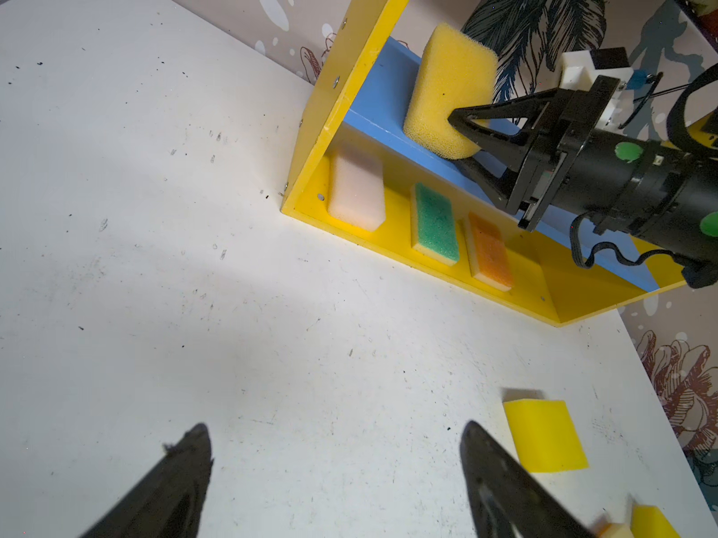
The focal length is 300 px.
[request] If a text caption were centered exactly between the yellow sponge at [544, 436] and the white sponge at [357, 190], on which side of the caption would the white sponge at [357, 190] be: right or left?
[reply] left
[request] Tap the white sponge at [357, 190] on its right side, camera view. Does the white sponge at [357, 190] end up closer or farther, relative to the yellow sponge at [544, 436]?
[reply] farther
